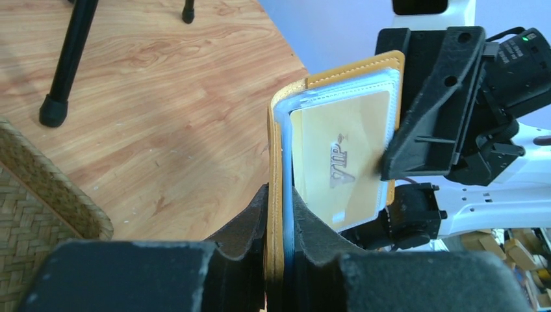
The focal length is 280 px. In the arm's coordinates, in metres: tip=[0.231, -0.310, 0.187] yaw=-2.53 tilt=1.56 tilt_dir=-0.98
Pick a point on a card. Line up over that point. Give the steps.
Card: at (338, 156)
Where the gripper would land: (278, 191)
Error right in the picture ≈ 0.019 m
Error up in the picture ≈ 0.017 m
Picture right, in the arm's axes = (cos(yaw), sin(yaw)) = (cos(-2.53), sin(-2.53)) = (-0.819, -0.574)
Picture up, in the arm's axes = (-sin(yaw), cos(yaw)) = (0.574, -0.819)
Move = error right × picture right + error up × picture up = 0.019 × (-0.819, -0.574) + 0.017 × (0.574, -0.819) = (-0.006, -0.025) m
Goal = tip + move = (0.231, -0.310) + (-0.006, -0.025) = (0.225, -0.335) m
Distance to move = √((-0.006)² + (-0.025)²) = 0.026 m
Lined up to begin with (within 0.02 m)? 0.026 ≥ 0.02, so no
